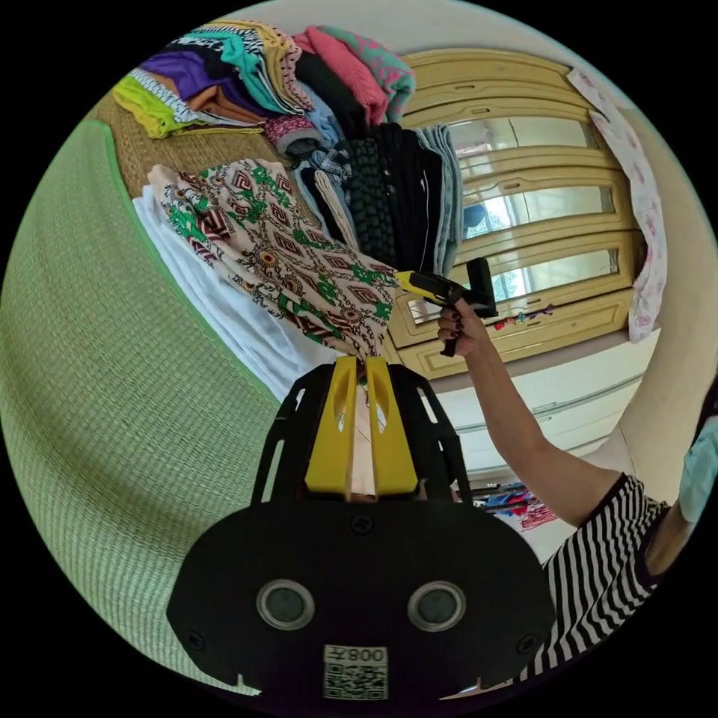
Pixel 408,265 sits 0.424 metres from the camera.
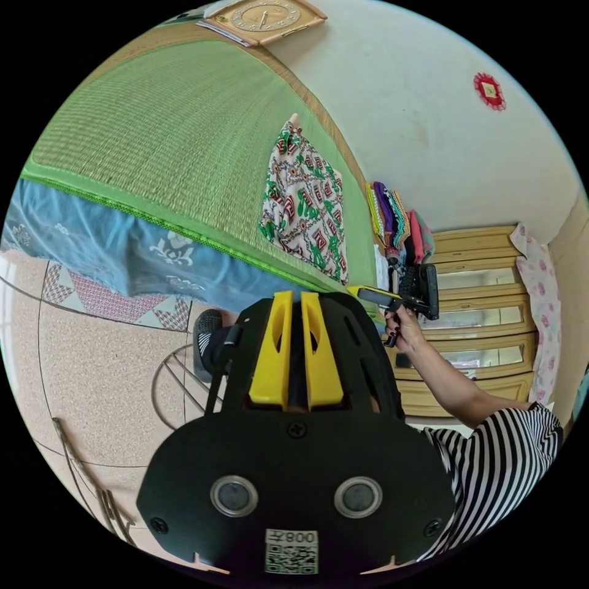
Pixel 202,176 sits 0.163 metres from the camera.
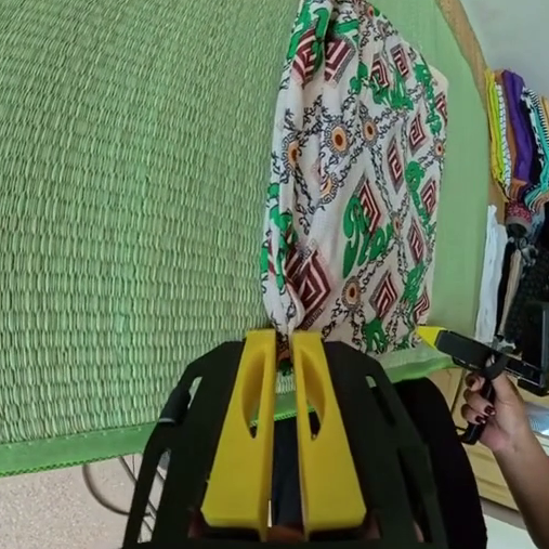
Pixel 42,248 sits 0.115 metres from the camera.
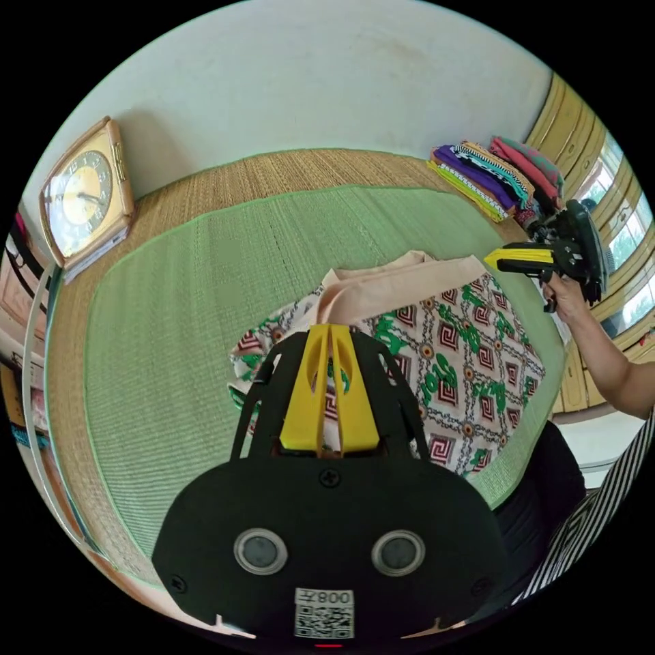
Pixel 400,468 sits 0.048 metres from the camera.
